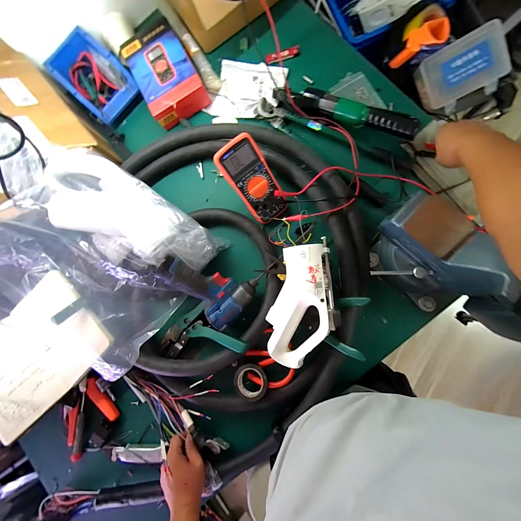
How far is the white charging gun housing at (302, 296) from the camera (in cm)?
41.8
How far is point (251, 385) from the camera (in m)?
0.46
